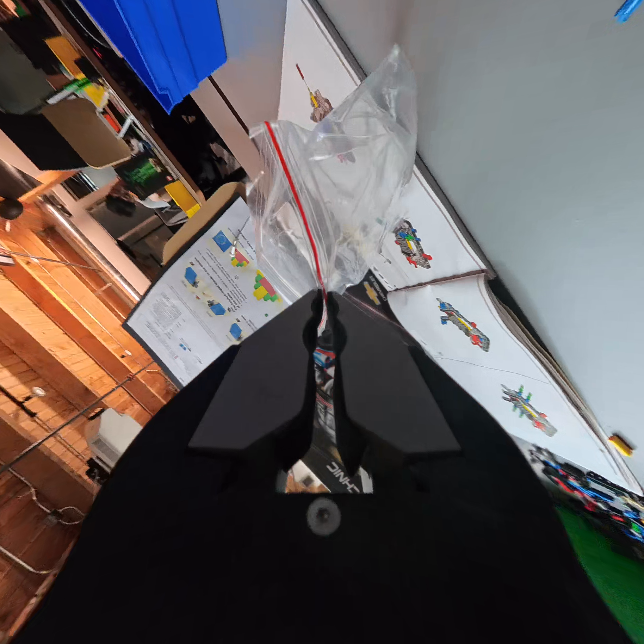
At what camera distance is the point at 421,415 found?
7.2 cm

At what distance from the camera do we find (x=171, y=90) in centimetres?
33.6

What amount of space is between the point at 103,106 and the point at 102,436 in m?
2.54

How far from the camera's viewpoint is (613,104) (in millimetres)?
118

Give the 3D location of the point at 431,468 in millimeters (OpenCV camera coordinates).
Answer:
(24, 32, 61)

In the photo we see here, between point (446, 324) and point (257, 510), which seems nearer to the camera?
point (257, 510)

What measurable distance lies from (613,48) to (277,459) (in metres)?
0.19

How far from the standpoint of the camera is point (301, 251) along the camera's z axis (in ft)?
0.43

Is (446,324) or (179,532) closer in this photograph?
(179,532)

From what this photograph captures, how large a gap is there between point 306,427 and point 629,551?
524mm

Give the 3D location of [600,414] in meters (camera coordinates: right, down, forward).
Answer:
(0.241, 0.080, 0.242)

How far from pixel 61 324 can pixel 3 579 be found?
373.0cm

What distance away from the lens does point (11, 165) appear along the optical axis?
4.88 meters

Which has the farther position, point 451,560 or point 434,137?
point 434,137

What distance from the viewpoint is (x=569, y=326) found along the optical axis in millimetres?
209

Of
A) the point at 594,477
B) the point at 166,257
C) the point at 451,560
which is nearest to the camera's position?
the point at 451,560

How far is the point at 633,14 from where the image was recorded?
0.328 ft

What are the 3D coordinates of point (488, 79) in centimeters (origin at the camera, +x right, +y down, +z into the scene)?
(8.9, -13.0, 14.9)

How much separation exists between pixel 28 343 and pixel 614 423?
515.8cm

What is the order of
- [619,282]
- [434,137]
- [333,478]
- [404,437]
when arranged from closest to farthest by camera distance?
[404,437]
[619,282]
[434,137]
[333,478]

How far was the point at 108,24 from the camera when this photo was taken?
0.35 meters

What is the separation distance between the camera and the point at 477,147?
0.18 metres
